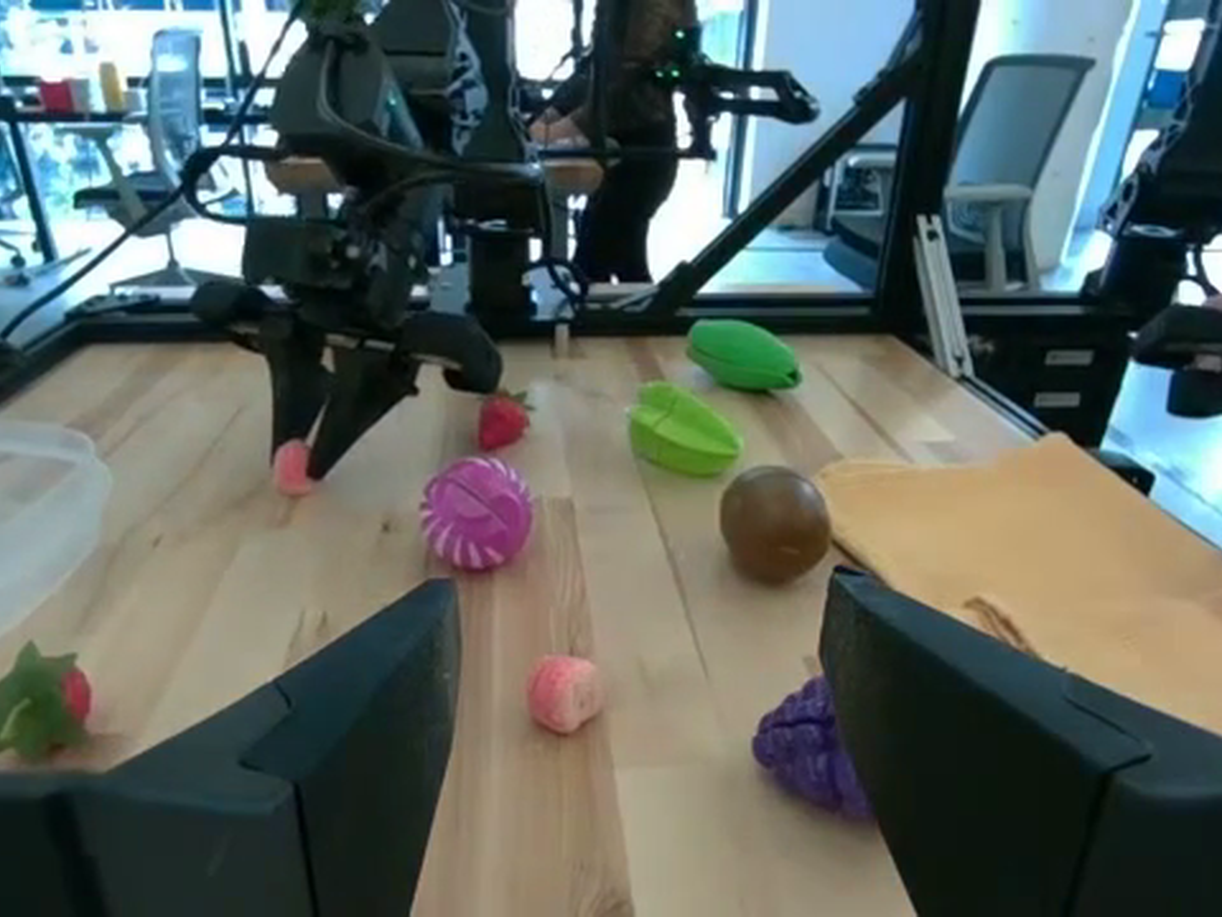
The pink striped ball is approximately 5.3cm in width.
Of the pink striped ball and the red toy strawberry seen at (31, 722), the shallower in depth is the red toy strawberry.
